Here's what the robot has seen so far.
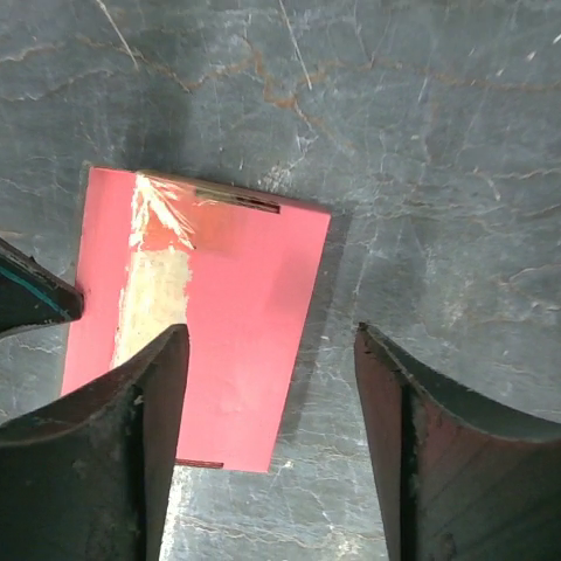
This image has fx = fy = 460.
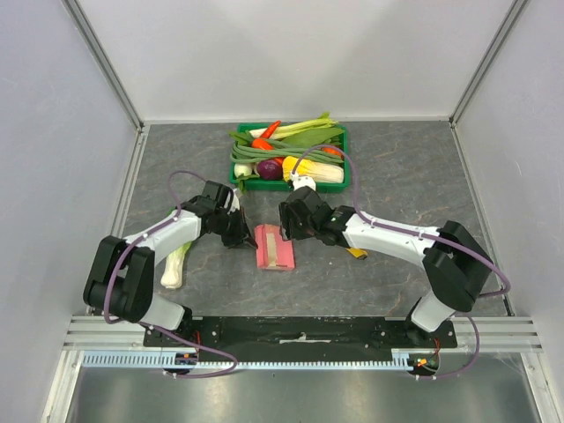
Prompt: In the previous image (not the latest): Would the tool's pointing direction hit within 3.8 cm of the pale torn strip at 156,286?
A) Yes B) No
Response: B) No

